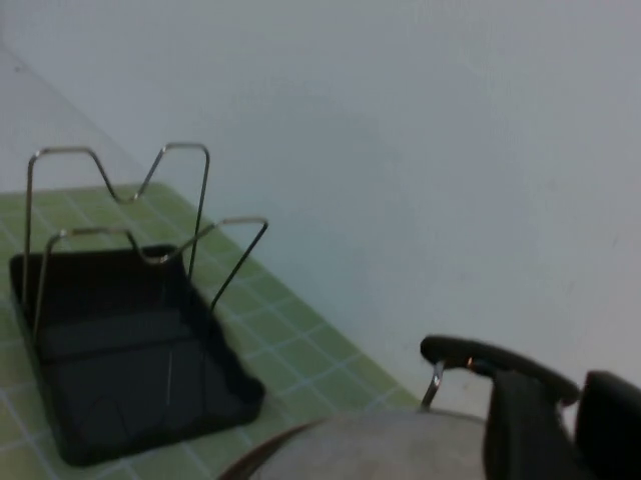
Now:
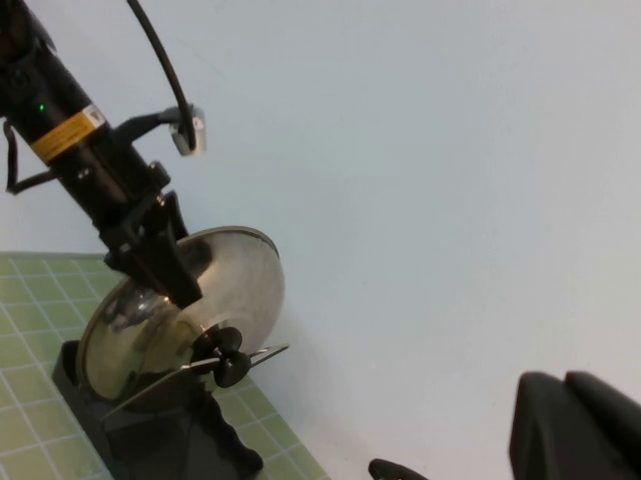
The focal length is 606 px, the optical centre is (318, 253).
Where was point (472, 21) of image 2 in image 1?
out of view
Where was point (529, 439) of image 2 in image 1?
on the gripper
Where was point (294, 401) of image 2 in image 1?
[349, 306]
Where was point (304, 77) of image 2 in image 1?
out of view
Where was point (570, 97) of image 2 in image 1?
out of view
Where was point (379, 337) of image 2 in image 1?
[434, 193]
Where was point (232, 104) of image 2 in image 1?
out of view
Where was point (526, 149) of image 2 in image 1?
out of view
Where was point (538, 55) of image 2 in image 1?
out of view
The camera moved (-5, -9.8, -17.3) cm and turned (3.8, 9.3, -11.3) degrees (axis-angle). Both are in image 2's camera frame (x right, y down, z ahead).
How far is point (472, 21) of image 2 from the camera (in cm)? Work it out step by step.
In image 1: out of view, so can't triangulate
Estimated depth: about 58.8 cm
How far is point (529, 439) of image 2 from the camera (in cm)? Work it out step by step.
In image 1: it moves with the camera, so can't triangulate
Estimated depth: about 10.8 cm
